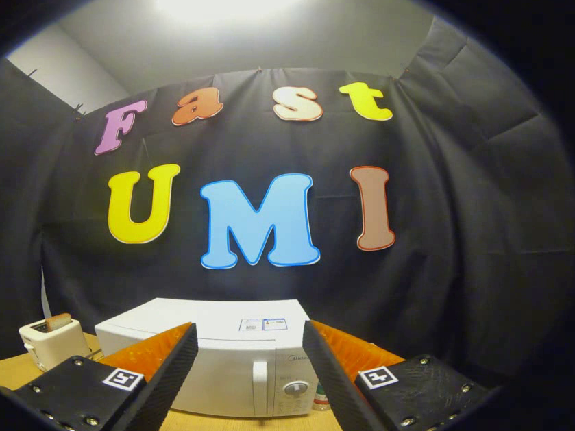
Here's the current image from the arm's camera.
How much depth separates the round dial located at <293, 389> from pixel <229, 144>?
506 millimeters.

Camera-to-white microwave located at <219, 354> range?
248 millimeters.

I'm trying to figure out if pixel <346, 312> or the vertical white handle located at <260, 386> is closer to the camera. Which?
The vertical white handle located at <260, 386>.

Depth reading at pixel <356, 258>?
655 millimeters.

